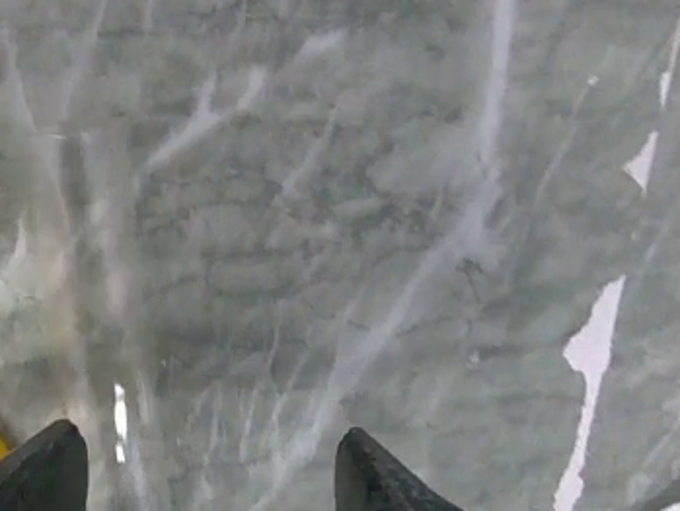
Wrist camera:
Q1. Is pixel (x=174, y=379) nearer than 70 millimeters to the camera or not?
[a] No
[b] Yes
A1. [a] No

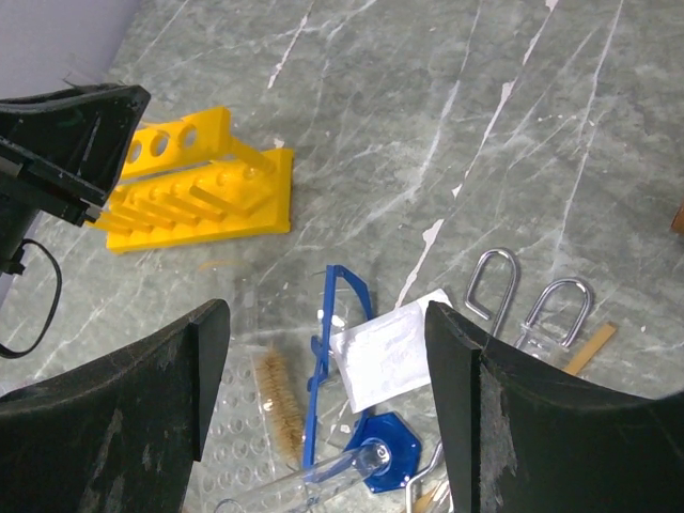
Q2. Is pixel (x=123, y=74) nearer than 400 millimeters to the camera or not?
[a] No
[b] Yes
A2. [a] No

